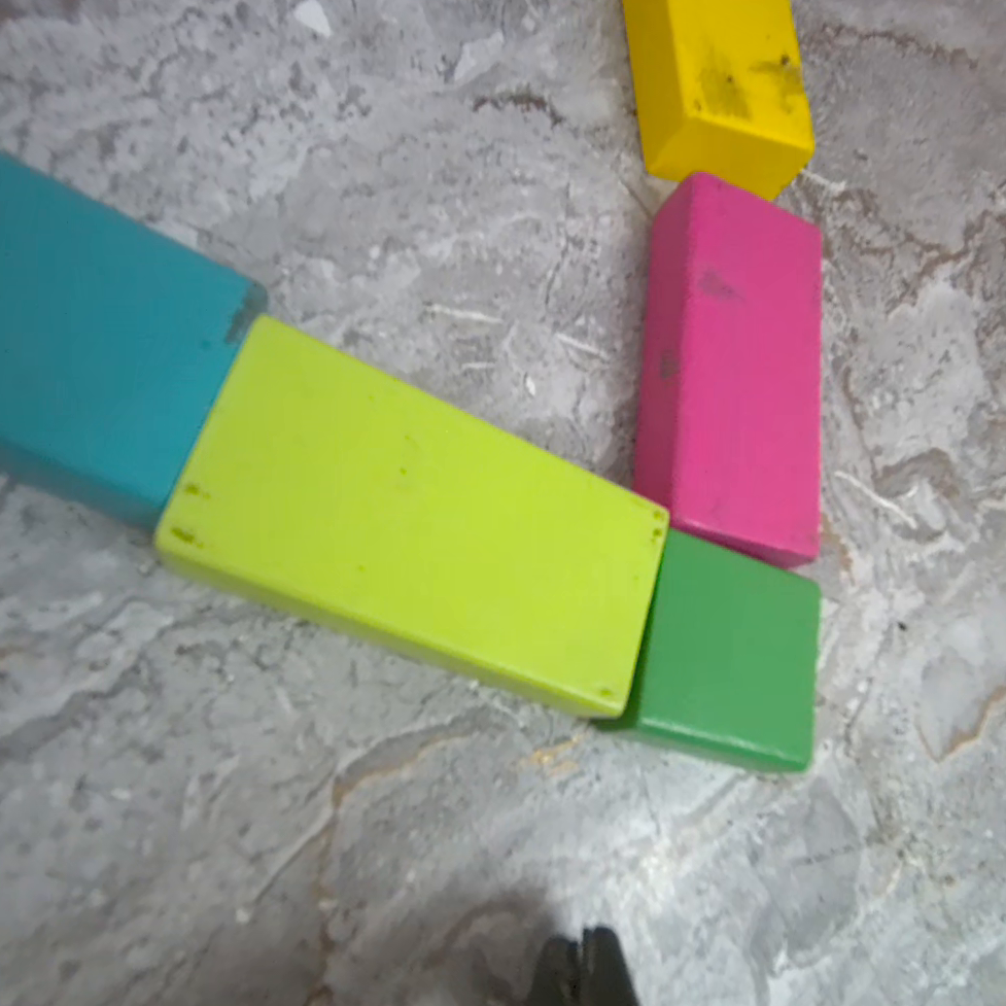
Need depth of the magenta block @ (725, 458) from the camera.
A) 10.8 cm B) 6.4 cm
A
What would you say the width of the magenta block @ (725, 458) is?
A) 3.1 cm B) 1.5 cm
A
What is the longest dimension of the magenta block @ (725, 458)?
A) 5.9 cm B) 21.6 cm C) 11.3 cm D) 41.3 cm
A
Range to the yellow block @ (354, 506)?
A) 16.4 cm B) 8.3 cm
B
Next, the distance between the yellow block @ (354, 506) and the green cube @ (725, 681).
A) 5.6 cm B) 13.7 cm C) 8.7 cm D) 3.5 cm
A
